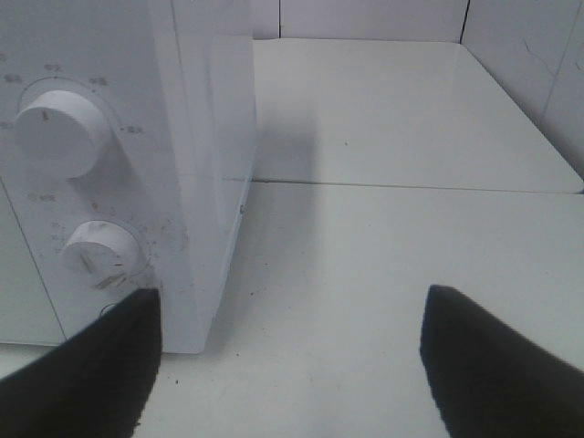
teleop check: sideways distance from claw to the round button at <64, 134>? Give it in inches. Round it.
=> To be in line with the round button at <64, 134>, the fingertips should slide 4 in to the left.
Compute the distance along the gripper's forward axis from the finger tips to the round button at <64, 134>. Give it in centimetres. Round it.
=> The forward distance from the fingertips along the tool axis to the round button at <64, 134> is 10 cm.
